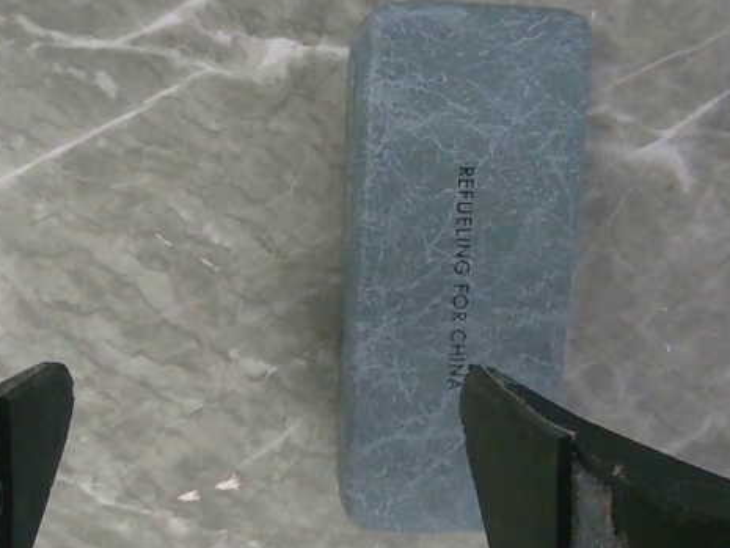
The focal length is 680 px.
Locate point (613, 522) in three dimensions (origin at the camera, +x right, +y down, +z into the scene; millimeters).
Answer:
(29, 29, 83)

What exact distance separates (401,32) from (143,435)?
0.514ft

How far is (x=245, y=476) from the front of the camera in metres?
0.240

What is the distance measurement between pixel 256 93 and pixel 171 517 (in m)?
0.152

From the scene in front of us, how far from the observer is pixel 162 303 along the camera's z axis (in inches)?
8.91

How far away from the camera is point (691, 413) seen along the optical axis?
0.266 metres

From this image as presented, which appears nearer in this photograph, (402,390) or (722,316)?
(402,390)

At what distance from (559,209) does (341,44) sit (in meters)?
0.087

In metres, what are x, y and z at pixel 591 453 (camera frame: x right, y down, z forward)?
(0.030, 0.024, 0.095)

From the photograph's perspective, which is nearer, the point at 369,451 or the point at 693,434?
the point at 369,451

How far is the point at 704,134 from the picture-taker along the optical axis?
0.250 metres

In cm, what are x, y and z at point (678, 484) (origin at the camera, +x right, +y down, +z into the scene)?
(3.7, 2.5, 8.4)

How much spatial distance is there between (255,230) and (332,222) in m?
0.026

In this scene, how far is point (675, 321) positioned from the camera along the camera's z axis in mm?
259

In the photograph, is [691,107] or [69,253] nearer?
[69,253]

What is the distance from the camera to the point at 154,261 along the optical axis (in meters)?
0.224

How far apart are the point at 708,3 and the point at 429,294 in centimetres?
14.1

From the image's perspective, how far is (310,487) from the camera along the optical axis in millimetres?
245

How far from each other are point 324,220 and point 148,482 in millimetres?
112

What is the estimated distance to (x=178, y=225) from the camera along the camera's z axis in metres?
0.223

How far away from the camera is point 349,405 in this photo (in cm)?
20.9

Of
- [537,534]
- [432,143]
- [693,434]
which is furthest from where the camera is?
[693,434]

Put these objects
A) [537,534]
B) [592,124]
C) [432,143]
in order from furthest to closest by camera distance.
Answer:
1. [592,124]
2. [432,143]
3. [537,534]
